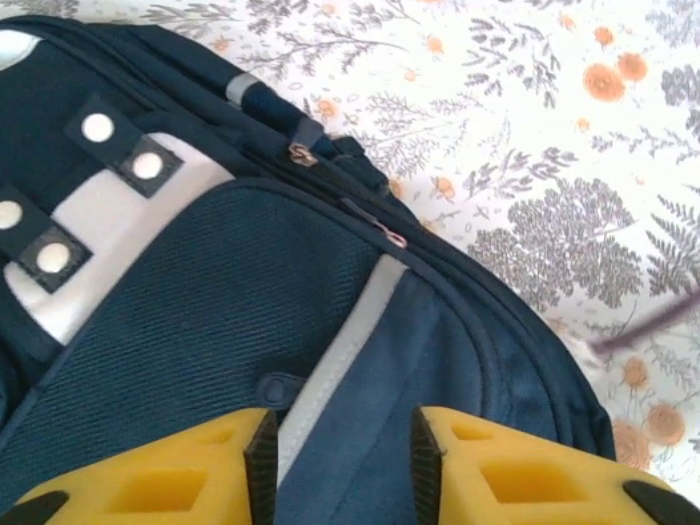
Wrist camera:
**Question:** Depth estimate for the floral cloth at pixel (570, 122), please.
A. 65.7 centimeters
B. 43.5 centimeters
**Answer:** B.

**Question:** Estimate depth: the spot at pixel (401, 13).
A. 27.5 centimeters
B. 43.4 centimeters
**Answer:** B.

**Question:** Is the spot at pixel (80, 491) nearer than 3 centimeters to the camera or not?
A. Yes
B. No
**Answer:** B.

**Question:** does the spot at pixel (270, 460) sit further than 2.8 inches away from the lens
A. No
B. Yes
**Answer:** B.

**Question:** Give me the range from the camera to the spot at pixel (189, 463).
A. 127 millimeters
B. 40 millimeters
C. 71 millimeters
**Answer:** C.

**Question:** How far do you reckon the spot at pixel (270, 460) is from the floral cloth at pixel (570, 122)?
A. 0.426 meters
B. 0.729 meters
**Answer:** A.

